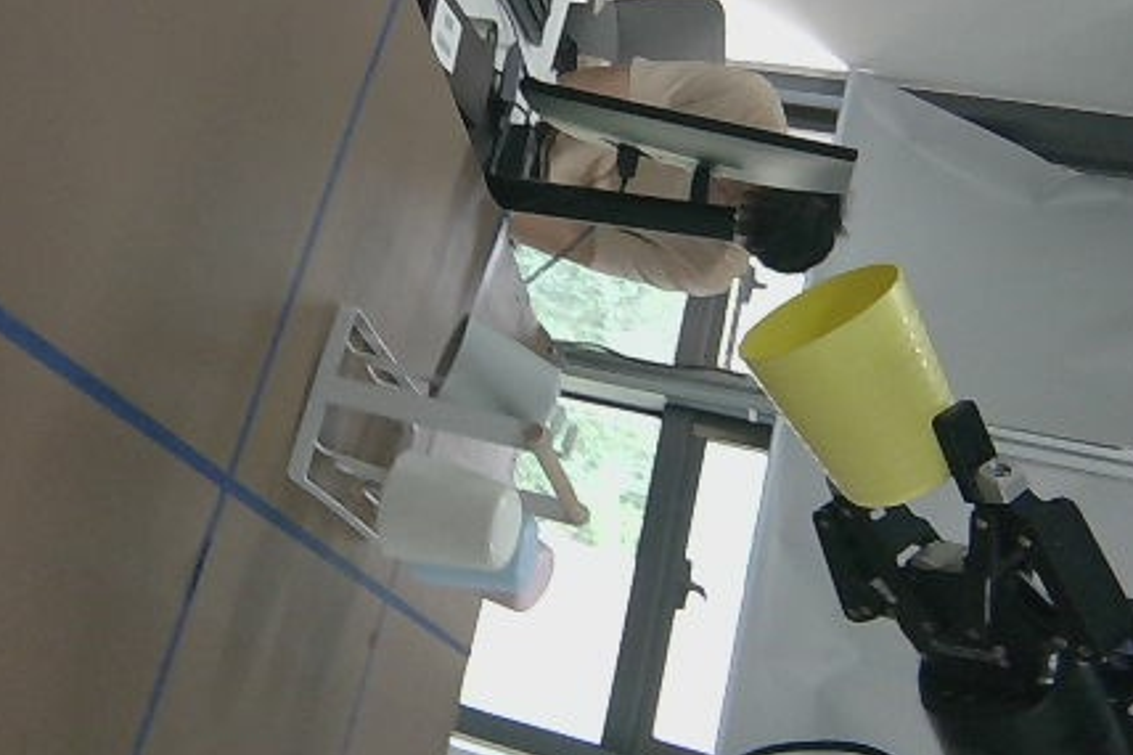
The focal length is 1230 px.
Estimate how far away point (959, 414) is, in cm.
59.2
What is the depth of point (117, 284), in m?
0.63
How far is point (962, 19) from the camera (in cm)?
279.1
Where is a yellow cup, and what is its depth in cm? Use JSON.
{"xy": [848, 358], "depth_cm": 58.9}
